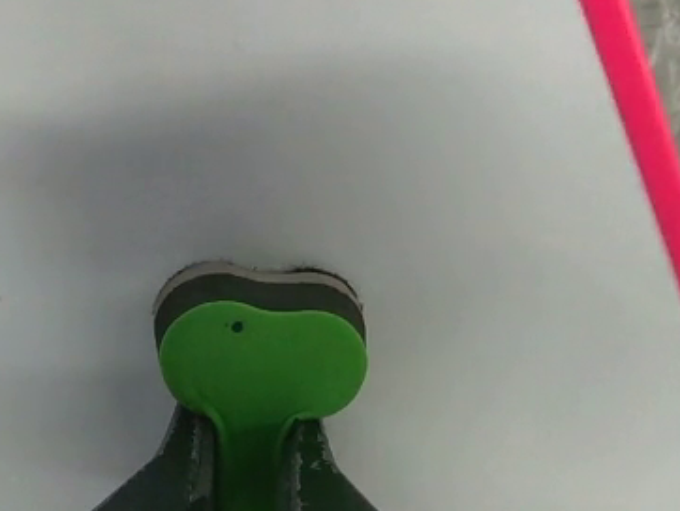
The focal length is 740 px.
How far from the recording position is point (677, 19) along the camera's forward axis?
1.767ft

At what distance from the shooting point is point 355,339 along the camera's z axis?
0.122 m

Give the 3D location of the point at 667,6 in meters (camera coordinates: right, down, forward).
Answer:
(0.222, -0.168, 0.531)

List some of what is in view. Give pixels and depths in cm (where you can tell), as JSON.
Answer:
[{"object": "green eraser", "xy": [260, 354], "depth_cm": 12.0}, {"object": "whiteboard", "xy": [70, 102]}]

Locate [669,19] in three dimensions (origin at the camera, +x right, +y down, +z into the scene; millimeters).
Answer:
(225, -160, 534)

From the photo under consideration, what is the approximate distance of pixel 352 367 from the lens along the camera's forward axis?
0.402ft

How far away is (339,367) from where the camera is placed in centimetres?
12.2

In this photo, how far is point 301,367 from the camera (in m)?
0.121

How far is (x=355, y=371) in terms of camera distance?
0.402ft

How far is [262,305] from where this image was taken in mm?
119

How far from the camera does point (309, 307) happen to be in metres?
0.121
